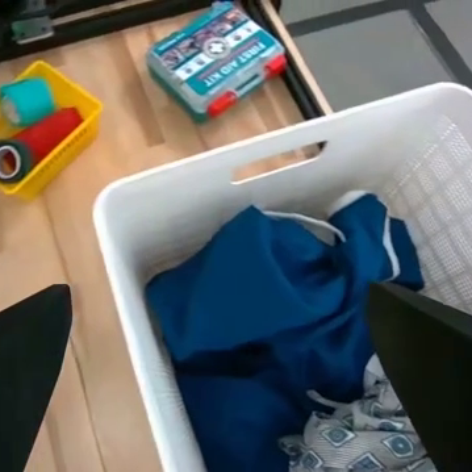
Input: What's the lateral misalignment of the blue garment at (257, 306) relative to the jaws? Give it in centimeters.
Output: The arm's lateral step to align the jaws with the blue garment at (257, 306) is 3.9 centimetres to the right.
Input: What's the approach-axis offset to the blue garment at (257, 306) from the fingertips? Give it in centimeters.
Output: Counting only the direction the gripper points, the blue garment at (257, 306) is ahead of the jaw tips by 17.6 centimetres.
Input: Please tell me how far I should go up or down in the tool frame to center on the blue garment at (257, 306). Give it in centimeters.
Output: In the end effector's frame, the vertical correction needed to align with the blue garment at (257, 306) is 10.1 centimetres down.
